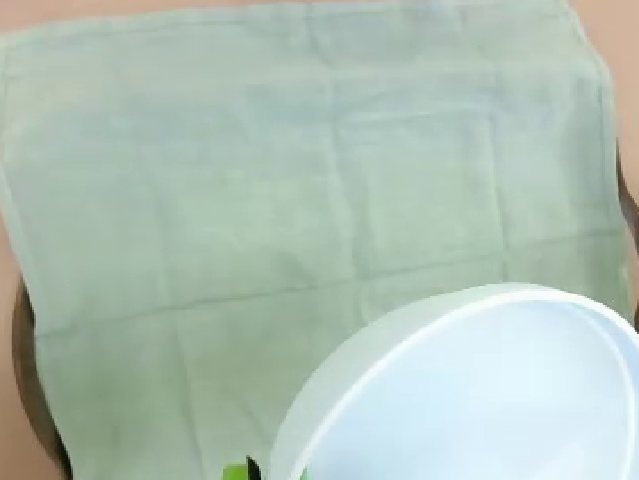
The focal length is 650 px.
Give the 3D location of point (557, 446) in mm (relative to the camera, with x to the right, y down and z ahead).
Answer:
(63, 54, 157)

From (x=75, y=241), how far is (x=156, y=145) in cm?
7.0

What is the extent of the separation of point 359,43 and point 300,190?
0.11m

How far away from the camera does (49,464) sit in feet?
1.14

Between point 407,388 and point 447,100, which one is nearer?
point 407,388

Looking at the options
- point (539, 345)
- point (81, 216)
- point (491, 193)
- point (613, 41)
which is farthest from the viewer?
point (613, 41)

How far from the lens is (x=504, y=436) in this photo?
158mm

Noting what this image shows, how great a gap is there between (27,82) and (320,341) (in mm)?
235

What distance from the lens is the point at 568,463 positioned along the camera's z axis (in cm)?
15.7

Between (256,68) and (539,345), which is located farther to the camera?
(256,68)

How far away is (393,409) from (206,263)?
231 millimetres

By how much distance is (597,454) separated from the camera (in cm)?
15.5

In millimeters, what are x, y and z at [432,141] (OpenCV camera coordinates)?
(72, -63, 404)

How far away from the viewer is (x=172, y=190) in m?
0.36

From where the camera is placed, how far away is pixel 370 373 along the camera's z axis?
11.6cm

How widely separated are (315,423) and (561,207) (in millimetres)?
363

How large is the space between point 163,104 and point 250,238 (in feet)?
0.30

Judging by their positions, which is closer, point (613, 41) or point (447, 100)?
point (447, 100)

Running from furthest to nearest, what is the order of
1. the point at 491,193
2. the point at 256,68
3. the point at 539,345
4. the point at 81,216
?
1. the point at 491,193
2. the point at 256,68
3. the point at 81,216
4. the point at 539,345

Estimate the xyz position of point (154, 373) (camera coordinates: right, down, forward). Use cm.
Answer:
(-9.4, 7.5, 35.4)

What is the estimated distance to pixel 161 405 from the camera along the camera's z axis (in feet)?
1.16

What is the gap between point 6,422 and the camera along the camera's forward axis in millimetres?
341

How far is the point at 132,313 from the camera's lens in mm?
350
